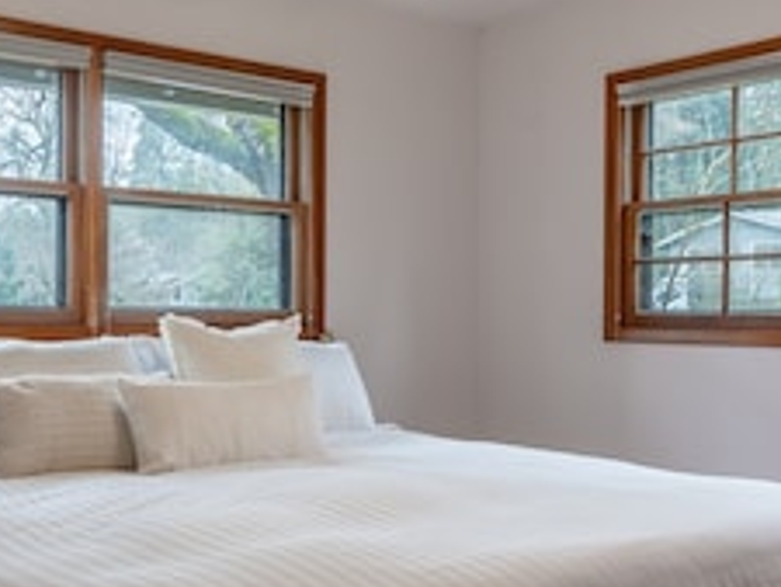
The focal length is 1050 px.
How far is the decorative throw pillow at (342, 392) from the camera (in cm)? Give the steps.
Opposite edges: (321, 340), (353, 432)
Actual size ~ 33.8 cm
Size in the image = sqrt((353 - 321)**2 + (432 - 340)**2) = 97 px
Depth = focal length * actual size / size in the image = 1050 * 33.8 / 97 = 365.9 cm
